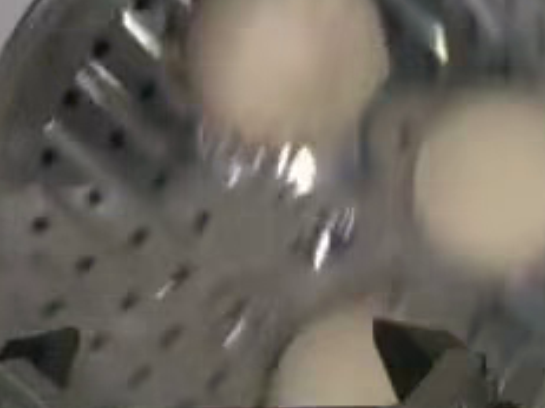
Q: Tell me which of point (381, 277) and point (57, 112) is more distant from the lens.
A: Point (381, 277)
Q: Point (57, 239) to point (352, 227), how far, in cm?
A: 12.4cm
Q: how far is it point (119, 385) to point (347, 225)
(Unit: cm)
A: 11.9cm
